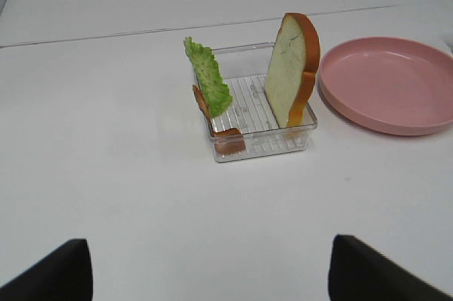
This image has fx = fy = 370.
**Question:** How far in front of the tool tip does the lettuce at x=216, y=94 sit along the gripper's pointing direction, ignoring sideways offset?
(A) 84.9 cm (B) 179.0 cm (C) 40.2 cm
**Answer:** (C)

**Question:** left or right of the gripper, the lettuce at x=216, y=94?
(A) left (B) right
**Answer:** (B)

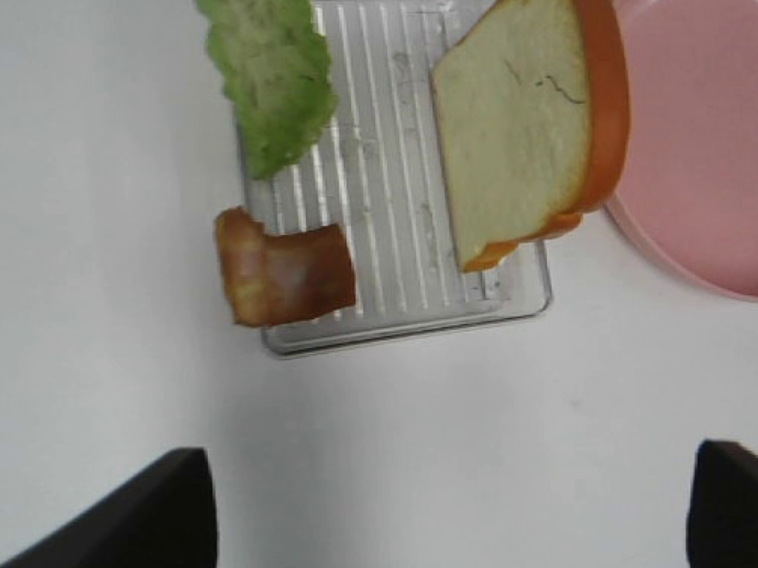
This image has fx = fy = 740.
**Question:** How far in front of the tool tip does the lettuce at x=264, y=47 sit along the gripper's pointing direction, ignoring sideways offset?
(A) 26.9 cm (B) 15.7 cm
**Answer:** (A)

**Question:** left or right of the gripper, the lettuce at x=264, y=47?
(A) left (B) right
**Answer:** (A)

